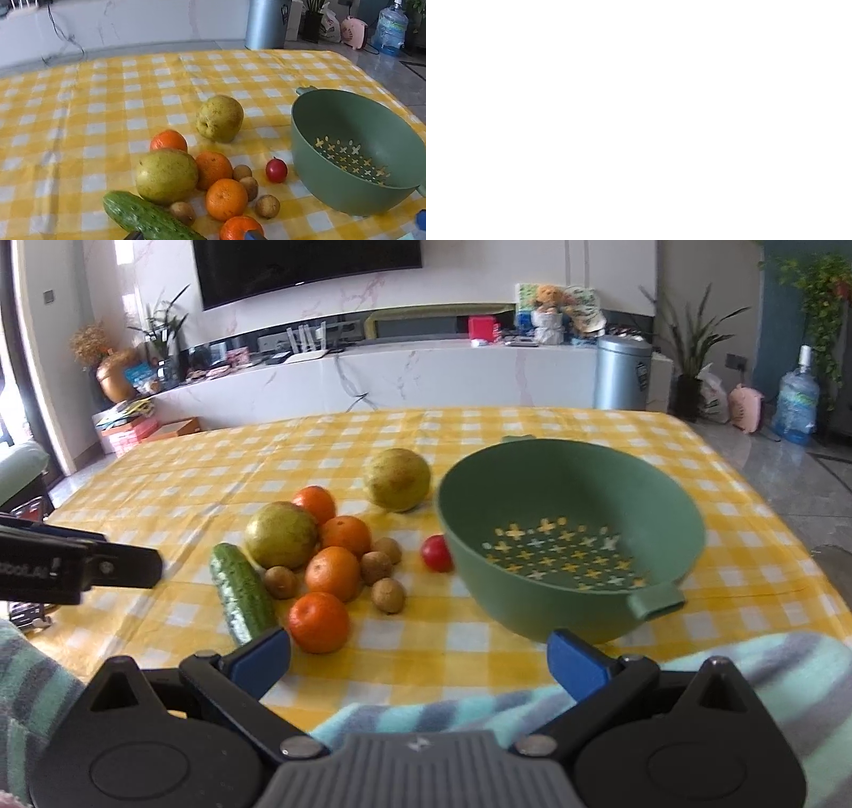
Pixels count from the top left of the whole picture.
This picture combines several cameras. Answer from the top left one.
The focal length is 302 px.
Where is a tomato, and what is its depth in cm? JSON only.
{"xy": [276, 170], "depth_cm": 35.4}
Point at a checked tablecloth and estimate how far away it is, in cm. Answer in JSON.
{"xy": [11, 138], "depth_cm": 41.0}
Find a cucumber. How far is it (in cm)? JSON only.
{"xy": [170, 239], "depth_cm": 26.3}
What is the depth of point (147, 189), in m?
0.302
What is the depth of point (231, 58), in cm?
62.9
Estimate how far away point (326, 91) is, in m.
0.386
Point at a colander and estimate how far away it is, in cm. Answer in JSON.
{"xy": [360, 154], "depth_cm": 40.7}
